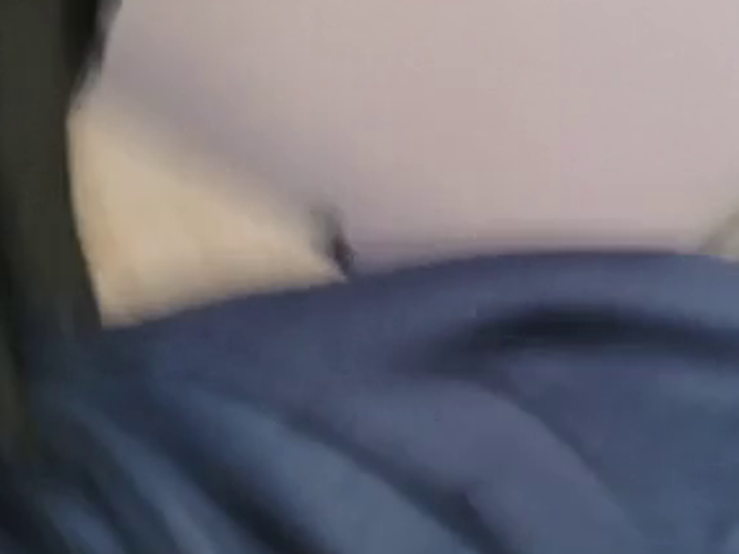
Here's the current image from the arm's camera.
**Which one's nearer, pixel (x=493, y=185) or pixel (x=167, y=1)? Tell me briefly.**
Weighing pixel (x=493, y=185) against pixel (x=167, y=1) for camera distance, the nearer is pixel (x=167, y=1).

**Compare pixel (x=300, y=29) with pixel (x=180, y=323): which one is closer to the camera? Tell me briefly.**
Measured from the camera, the closer of pixel (x=300, y=29) and pixel (x=180, y=323) is pixel (x=180, y=323).

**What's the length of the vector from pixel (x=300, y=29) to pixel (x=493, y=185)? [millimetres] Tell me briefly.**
distance from pixel (x=300, y=29) to pixel (x=493, y=185) is roughly 194 millimeters

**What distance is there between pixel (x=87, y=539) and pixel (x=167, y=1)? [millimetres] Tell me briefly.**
The straight-line distance between pixel (x=87, y=539) and pixel (x=167, y=1) is 699 millimeters.

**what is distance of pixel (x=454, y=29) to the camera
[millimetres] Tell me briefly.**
The camera is separated from pixel (x=454, y=29) by 838 millimeters.

